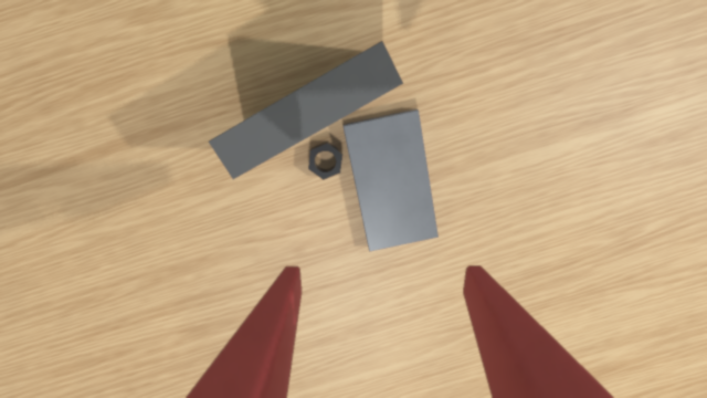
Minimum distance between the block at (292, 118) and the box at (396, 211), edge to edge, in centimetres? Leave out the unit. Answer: 1.3
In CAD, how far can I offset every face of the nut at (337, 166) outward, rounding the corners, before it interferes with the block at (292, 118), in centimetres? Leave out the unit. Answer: 1.8
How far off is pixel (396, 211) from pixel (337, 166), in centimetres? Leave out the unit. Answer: 6.1
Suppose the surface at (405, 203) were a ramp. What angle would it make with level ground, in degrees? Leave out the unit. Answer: 0
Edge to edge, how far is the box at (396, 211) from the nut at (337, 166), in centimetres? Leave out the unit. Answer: 0.5
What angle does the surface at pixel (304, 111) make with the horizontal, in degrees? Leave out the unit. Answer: 0
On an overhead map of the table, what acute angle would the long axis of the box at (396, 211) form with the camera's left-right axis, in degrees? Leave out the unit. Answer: 78
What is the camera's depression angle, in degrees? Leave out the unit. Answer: 74
